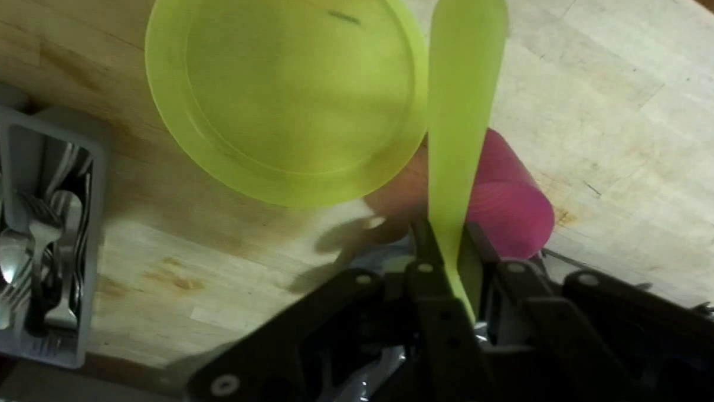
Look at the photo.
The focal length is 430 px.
- depth to the magenta cup at column 513, row 220: 264 mm
- 3D dist the surface at column 222, row 113 to the round yellow plate at column 300, row 96: 59 mm
- distance from the yellow-green spoon at column 467, row 78 to the magenta cup at column 513, row 220: 153 mm
- closer one (the round yellow plate at column 300, row 96, the yellow-green spoon at column 467, row 78): the yellow-green spoon
- more distant of the surface at column 119, row 261 / the surface at column 222, row 113: the surface at column 119, row 261
- the surface at column 508, row 120 z distance from camera: 310 mm
- the surface at column 78, row 246 to the surface at column 553, row 199 dist: 401 mm
